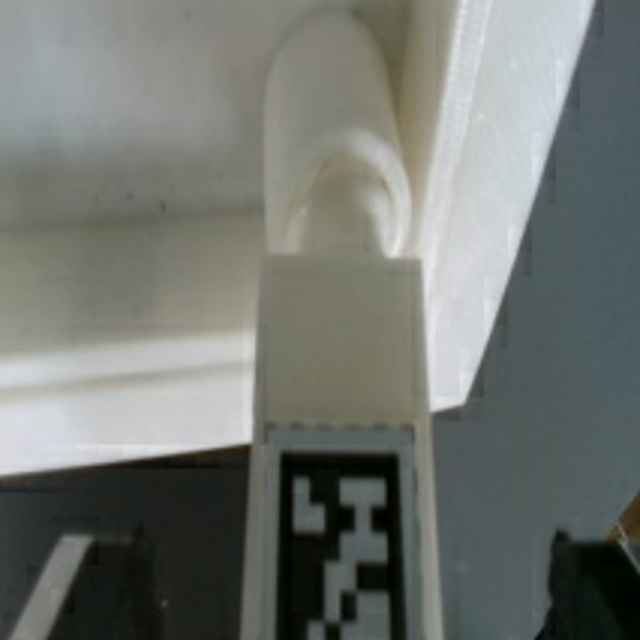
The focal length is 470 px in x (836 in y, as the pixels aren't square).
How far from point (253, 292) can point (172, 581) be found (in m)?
0.159

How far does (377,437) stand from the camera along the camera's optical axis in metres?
0.081

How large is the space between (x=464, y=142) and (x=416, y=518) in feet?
0.155

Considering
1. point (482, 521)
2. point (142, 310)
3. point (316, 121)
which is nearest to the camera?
point (316, 121)

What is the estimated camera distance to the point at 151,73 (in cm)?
11.4

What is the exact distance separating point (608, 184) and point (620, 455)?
12.4 cm

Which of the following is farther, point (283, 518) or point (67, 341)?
point (67, 341)

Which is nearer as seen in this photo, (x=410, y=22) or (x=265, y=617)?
(x=265, y=617)

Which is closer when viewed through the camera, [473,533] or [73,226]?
[73,226]

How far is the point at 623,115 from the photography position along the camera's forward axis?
143 mm

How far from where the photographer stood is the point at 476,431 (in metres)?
0.216

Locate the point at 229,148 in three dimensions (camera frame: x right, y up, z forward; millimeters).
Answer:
(-24, 26, 126)

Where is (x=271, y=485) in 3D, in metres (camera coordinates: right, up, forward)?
(-0.008, -0.016, 0.080)

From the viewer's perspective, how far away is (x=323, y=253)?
0.293ft

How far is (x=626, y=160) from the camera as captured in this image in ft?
0.496

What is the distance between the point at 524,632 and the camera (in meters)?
0.360

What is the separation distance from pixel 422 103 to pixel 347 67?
0.017 metres

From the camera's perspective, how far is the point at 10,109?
0.373ft

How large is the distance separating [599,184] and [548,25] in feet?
0.263

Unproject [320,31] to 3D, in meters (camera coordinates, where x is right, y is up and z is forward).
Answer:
(0.000, 0.038, 0.111)

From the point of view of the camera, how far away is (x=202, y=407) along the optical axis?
0.132 meters

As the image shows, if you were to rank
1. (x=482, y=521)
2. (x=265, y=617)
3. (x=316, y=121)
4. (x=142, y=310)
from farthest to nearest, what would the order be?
(x=482, y=521)
(x=142, y=310)
(x=316, y=121)
(x=265, y=617)

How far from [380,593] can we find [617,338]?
0.165 m
